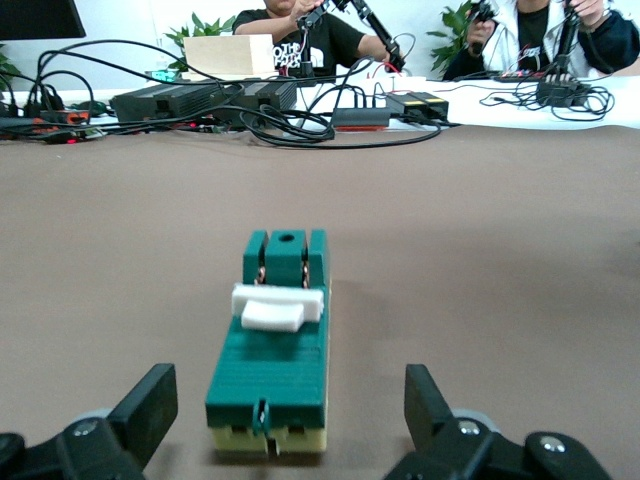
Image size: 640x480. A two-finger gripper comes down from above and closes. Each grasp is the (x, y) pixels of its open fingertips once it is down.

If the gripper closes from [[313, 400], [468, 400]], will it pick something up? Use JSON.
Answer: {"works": false, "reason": "finger_hits_object"}

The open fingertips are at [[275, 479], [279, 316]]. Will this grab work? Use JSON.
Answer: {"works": true}

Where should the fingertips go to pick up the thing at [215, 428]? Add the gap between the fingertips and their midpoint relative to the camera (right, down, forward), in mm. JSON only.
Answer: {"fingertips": [[200, 380], [350, 381]], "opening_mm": 65, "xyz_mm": [-21, 59, 167]}

